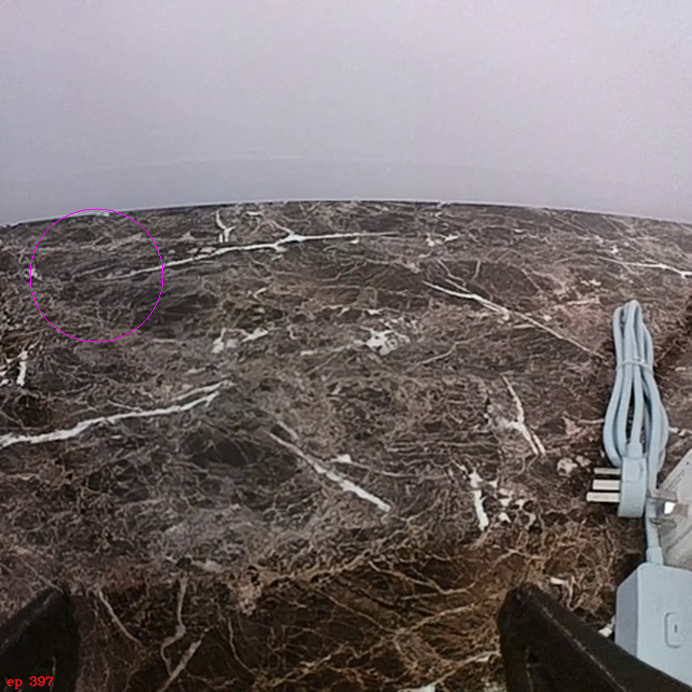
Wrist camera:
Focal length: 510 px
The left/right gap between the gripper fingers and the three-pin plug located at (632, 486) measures 193mm to the right.
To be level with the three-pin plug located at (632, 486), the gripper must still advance 121mm.
